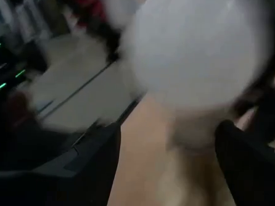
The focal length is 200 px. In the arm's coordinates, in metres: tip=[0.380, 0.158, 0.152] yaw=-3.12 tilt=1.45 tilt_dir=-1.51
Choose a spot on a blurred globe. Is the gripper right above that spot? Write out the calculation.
Blurred globe: pixel (201, 46)
Where the gripper would land: (166, 129)
Gap right in the image ≈ 0.025 m
Gap up in the image ≈ -0.003 m
Image right, in the arm's axes = (cos(yaw), sin(yaw)) = (cos(-3.12), sin(-3.12)) = (-1.000, -0.022)
Image up, in the arm's axes = (-sin(yaw), cos(yaw)) = (0.022, -1.000)
Move = gap right × image right + gap up × image up = 0.025 × (-1.000, -0.022) + (-0.003) × (0.022, -1.000) = (-0.025, 0.002) m
Target = tip + move = (0.380, 0.158) + (-0.025, 0.002) = (0.355, 0.160) m
Distance to move = √((-0.025)² + 0.002²) = 0.025 m
Lined up (within 0.02 m)? 0.025 ≥ 0.02, so no
